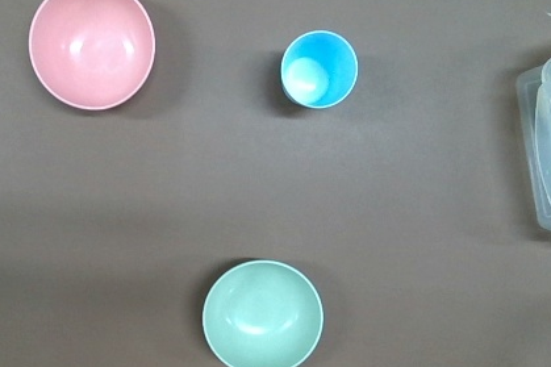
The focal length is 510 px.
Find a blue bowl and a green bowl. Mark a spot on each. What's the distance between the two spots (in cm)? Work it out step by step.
Blue bowl: at (320, 66), depth ≈ 57.9 cm
Green bowl: at (264, 313), depth ≈ 61.9 cm
Gap in the image plane ≈ 29.5 cm
Depth gap = 61.9 - 57.9 = 4.0 cm
Total distance = √(gap in the image plane² + depth gap²) = √(29.5² + 4.0²) = 29.8 cm
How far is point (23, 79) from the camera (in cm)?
59.4
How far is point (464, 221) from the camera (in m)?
0.604
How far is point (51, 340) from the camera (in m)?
0.634
